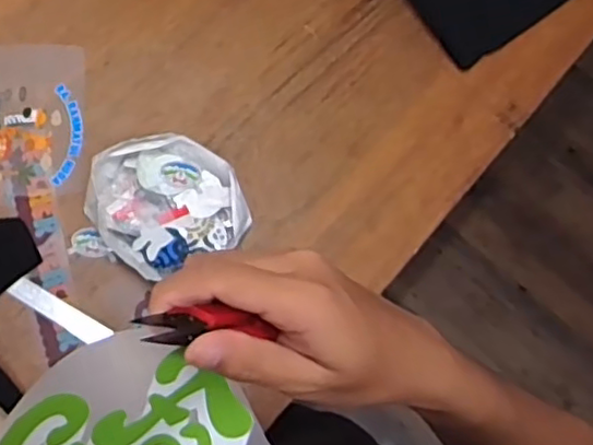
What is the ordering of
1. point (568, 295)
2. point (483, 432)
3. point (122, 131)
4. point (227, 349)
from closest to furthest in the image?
point (227, 349) → point (483, 432) → point (122, 131) → point (568, 295)

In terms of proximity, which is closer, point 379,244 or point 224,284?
point 224,284

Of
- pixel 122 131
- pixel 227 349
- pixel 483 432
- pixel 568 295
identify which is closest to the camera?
pixel 227 349

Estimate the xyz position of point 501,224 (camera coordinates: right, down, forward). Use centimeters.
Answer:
(47.8, 0.2, 178.6)

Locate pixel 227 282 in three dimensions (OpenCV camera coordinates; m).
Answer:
(-0.030, 0.025, 0.291)

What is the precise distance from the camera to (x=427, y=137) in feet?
3.08

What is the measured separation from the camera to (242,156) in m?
0.89

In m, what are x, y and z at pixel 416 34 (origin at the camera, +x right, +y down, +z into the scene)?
(0.155, -0.255, 0.969)

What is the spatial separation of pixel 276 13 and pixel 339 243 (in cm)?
32.7

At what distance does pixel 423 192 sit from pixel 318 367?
0.64 meters

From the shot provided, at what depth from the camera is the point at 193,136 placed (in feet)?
2.90

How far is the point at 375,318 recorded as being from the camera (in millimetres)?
324

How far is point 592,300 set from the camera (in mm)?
1814

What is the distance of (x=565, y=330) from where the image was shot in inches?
70.45

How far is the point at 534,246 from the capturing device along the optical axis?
1795 mm

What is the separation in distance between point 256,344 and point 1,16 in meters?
0.76

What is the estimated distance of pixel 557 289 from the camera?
1794 mm

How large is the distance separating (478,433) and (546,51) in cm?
74.2

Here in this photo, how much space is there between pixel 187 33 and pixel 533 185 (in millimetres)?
1158

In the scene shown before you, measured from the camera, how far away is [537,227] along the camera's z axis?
1.80 metres

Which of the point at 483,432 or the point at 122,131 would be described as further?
the point at 122,131

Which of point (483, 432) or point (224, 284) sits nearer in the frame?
point (224, 284)

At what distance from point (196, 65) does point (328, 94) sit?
7.10 inches
